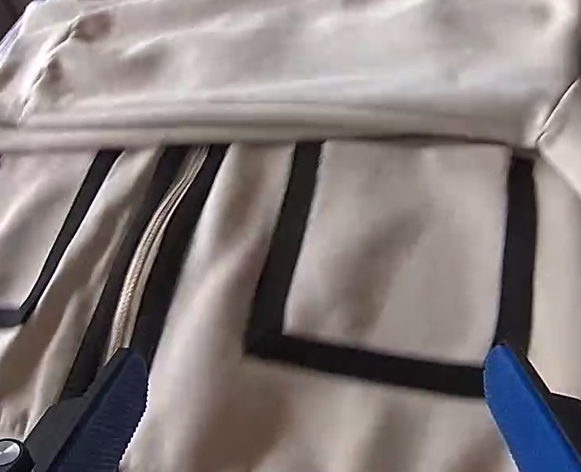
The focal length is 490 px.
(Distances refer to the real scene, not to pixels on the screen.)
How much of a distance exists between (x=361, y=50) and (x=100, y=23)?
22.4 centimetres

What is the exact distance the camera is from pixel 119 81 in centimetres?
31.1

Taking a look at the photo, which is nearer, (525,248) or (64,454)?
(64,454)

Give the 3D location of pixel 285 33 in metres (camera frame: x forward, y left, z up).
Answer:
(0.304, 0.004, 0.133)

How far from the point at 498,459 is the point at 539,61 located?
8.02 inches

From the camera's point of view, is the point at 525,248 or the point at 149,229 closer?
the point at 525,248

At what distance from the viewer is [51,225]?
0.864 feet

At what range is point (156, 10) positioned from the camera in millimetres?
347

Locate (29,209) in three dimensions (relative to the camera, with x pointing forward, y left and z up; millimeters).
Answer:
(273, 161, 16)

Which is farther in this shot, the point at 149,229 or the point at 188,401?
the point at 149,229

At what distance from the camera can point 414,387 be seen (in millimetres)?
179

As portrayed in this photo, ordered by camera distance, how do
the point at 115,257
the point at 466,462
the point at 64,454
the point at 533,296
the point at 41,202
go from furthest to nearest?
the point at 41,202, the point at 115,257, the point at 533,296, the point at 466,462, the point at 64,454

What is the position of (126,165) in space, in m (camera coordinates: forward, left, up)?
(0.274, 0.096, 0.041)

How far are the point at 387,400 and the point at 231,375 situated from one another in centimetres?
6.3

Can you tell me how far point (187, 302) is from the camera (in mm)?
216

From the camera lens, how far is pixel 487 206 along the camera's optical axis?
21.5cm

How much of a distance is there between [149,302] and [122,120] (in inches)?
5.00

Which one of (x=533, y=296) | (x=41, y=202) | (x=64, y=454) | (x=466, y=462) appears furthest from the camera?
(x=41, y=202)

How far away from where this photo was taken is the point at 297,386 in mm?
187

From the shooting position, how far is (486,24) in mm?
268

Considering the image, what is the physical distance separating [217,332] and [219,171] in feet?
0.300

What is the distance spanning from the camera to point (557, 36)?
0.798 ft

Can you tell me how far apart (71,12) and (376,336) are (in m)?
0.396
